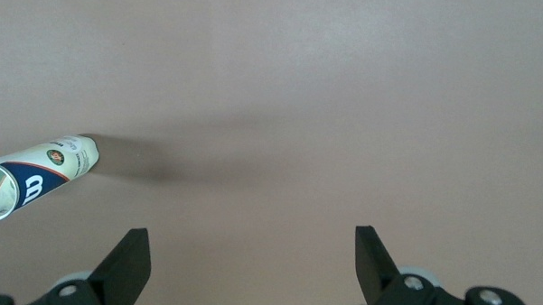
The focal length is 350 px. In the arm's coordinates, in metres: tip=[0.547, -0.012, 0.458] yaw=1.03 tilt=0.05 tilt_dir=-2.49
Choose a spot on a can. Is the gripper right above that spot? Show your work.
Can: pixel (19, 177)
Going straight down, the gripper lands at: (279, 114)
Gap right in the picture ≈ -0.330 m
Gap up in the picture ≈ -0.055 m
Picture right, in the arm's axes = (cos(yaw), sin(yaw)) = (cos(1.03), sin(1.03)) = (0.515, 0.857)
Picture up, in the arm's axes = (-sin(yaw), cos(yaw)) = (-0.857, 0.515)
Move = gap right · picture right + gap up · picture up = -0.330 · (0.515, 0.857) + (-0.055) · (-0.857, 0.515) = (-0.123, -0.311) m
Goal = tip + move = (0.547, -0.012) + (-0.123, -0.311) = (0.424, -0.323) m
Length of the move = √((-0.123)² + (-0.311)²) = 0.334 m
Lined up (within 0.02 m)? 0.334 ≥ 0.02, so no
